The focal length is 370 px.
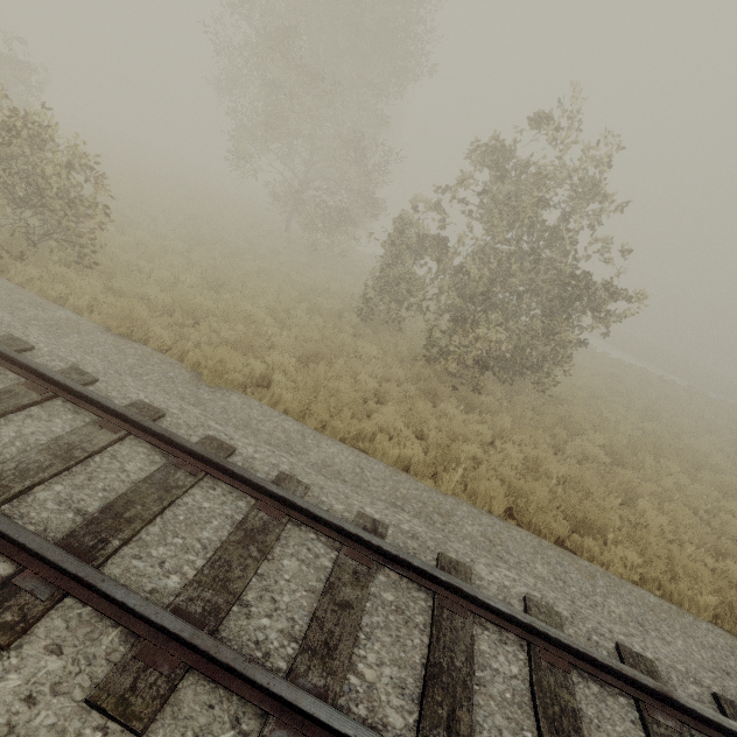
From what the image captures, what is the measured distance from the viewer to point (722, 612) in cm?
555

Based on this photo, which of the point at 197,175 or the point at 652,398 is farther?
the point at 197,175

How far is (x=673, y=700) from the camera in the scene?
345cm

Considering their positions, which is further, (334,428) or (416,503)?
(334,428)

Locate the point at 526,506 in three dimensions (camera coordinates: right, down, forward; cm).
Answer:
(275, 240, 647)

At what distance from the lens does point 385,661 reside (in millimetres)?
3086

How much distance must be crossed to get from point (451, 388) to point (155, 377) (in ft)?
23.8

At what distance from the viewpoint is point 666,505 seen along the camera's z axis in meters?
8.13

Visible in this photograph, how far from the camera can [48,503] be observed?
328 cm

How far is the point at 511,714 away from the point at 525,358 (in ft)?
29.5

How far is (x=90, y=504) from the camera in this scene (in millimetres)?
3396

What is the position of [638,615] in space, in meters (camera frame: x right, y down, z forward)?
(3.48, 3.17, 4.79)

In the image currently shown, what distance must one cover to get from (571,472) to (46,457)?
8757 mm

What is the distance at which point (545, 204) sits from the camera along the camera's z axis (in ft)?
30.8

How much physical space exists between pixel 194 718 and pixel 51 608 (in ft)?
4.14

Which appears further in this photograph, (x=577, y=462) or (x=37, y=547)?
(x=577, y=462)

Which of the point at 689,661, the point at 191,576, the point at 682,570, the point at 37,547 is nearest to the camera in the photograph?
the point at 37,547

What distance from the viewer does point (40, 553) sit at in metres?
2.70

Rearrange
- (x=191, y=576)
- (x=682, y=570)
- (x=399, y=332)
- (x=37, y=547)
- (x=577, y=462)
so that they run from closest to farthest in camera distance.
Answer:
(x=37, y=547), (x=191, y=576), (x=682, y=570), (x=577, y=462), (x=399, y=332)

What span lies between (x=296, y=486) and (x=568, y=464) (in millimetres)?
6870

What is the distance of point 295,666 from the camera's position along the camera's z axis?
2.78 m

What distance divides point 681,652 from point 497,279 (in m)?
8.43
